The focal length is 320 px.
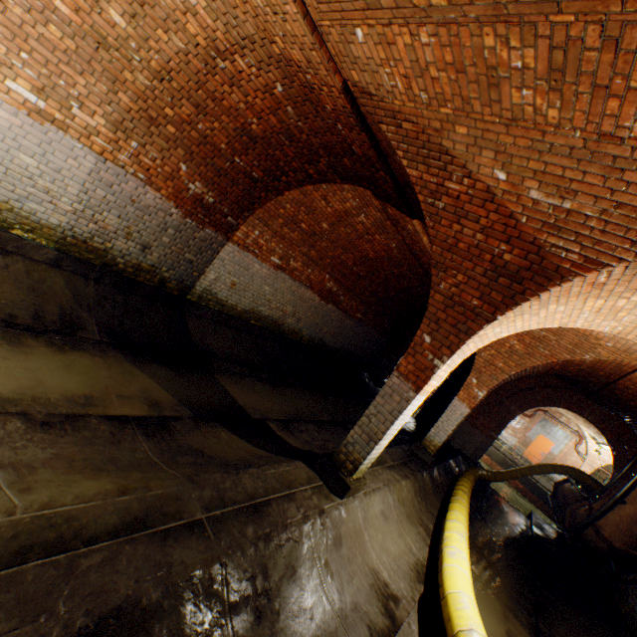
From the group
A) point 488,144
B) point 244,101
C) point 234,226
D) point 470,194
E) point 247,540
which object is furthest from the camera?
point 234,226

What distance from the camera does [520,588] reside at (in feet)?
21.6

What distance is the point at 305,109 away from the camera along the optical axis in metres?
4.91

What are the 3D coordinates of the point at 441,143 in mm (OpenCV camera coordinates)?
(1351, -1920, 3500)

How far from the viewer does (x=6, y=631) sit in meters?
1.57

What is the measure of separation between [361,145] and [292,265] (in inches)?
163

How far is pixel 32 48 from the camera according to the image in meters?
3.84

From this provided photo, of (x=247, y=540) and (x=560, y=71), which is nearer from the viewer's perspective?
(x=560, y=71)

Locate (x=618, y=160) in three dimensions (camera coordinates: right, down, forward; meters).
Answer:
(2.27, -1.19, 2.41)

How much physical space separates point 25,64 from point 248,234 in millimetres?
4011

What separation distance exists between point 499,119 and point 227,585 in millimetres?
4541

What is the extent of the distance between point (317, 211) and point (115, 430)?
19.2 ft

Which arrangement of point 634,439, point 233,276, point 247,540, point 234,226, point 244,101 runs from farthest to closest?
point 634,439, point 233,276, point 234,226, point 244,101, point 247,540

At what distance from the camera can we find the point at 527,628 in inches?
215

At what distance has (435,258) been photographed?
430cm

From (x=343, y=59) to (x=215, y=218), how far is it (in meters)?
3.91

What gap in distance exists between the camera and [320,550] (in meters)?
3.57

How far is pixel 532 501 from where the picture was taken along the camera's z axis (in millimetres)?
20594

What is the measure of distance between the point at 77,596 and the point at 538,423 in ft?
92.8

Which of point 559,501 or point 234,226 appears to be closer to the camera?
point 234,226

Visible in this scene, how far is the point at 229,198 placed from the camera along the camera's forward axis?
6.38 m

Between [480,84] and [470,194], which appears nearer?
[480,84]

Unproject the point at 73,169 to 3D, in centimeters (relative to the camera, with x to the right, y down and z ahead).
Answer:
(-363, -220, 471)
